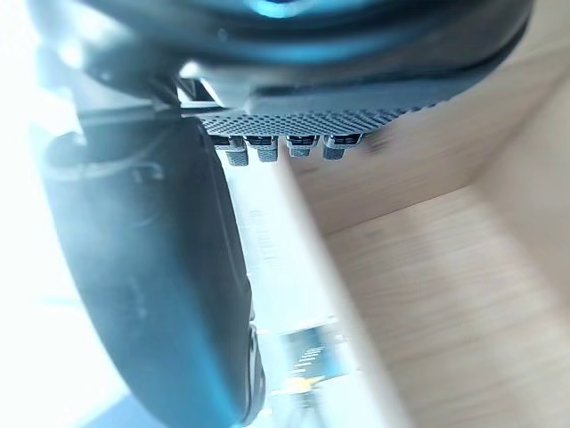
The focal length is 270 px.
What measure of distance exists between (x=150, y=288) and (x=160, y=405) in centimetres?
3.1

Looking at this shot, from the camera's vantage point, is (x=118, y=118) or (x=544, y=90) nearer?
(x=118, y=118)

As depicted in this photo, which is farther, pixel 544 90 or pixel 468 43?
pixel 544 90

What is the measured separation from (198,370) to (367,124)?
0.076m

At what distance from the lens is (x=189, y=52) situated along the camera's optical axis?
4.3 cm

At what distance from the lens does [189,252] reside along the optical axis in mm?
52

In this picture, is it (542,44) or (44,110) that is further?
(542,44)

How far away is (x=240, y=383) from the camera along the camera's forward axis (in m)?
0.069

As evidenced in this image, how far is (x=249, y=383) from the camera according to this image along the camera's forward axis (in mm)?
74

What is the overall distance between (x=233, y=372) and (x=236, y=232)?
0.113 ft

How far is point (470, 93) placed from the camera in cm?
29.7

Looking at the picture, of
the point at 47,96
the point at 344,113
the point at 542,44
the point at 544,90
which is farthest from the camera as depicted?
the point at 544,90

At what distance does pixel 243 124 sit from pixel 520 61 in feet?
1.159

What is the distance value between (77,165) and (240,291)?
4.3 cm

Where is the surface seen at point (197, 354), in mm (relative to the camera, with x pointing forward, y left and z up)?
(59, 20, -30)

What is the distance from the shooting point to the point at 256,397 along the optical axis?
0.078m

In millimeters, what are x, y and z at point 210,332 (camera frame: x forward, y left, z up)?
(60, 18, -26)

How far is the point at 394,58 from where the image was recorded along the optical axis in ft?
0.160

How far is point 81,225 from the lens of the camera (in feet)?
0.147

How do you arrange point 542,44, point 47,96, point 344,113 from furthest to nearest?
point 542,44 > point 344,113 > point 47,96

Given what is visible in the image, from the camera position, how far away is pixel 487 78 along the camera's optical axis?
0.287 meters

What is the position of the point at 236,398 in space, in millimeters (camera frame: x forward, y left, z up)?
(69, 14, -46)
